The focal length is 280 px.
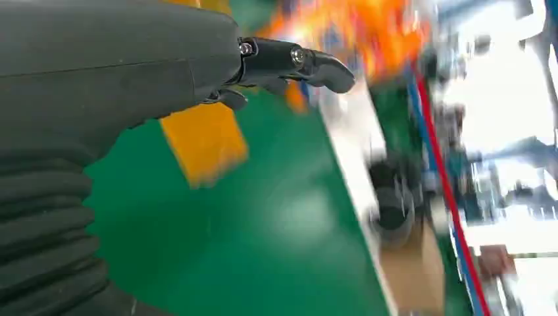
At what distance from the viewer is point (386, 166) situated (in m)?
0.82

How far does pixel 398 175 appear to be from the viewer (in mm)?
807

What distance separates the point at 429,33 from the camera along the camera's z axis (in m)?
0.47

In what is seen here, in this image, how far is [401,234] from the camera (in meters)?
0.78

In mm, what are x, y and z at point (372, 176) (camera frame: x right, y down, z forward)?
(265, 50, 841)

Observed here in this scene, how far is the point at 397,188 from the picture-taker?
31.10 inches

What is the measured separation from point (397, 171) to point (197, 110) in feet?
2.05

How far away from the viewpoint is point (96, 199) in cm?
25.8

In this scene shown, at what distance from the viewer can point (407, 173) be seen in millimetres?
801

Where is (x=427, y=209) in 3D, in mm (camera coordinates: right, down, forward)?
(424, 146, 825)

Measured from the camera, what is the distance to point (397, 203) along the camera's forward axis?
0.78m

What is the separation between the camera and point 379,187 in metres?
0.82

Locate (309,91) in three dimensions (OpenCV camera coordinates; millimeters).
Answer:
(54, -140, 579)
